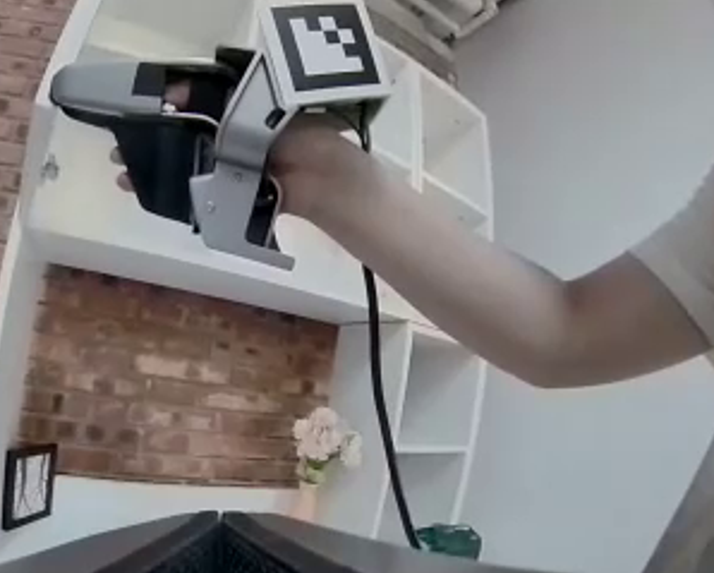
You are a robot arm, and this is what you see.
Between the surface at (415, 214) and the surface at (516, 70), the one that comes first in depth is the surface at (415, 214).
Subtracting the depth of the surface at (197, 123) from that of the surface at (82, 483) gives 30.7 cm.
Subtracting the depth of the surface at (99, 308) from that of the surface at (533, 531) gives 34.6 cm.
